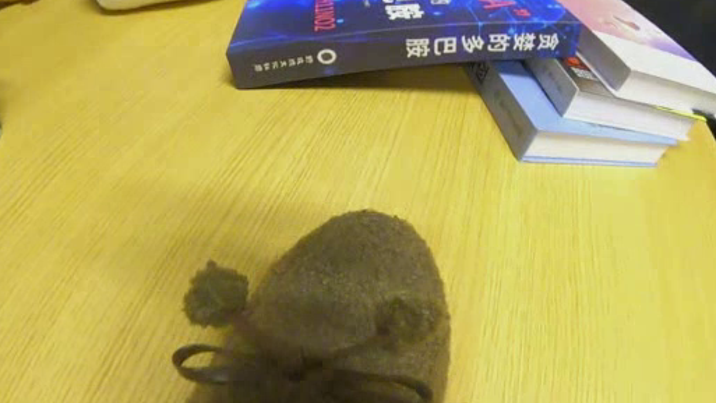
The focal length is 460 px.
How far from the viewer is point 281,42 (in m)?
0.307

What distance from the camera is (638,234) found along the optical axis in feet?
0.922

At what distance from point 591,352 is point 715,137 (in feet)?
2.512

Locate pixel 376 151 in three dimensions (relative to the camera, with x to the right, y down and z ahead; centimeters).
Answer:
(1.2, -3.8, 30.2)

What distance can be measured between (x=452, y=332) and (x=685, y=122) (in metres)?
0.291

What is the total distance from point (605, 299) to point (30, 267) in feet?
1.112

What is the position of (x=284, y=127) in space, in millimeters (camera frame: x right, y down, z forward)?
(-51, -59, 309)

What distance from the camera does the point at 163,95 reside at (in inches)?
12.68

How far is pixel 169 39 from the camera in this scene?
1.242 ft

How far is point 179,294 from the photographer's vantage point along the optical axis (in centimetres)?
21.5

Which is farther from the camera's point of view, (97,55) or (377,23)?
(97,55)

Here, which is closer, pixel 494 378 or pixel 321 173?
pixel 494 378

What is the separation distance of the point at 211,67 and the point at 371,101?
13.8cm

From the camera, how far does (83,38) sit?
0.376m

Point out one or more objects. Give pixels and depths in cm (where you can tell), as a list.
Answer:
- brown fuzzy shoe (325, 353)
- wooden table (90, 186): 25.6 cm

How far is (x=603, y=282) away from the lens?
0.819 ft

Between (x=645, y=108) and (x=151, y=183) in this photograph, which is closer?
(x=151, y=183)

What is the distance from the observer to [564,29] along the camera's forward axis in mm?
297
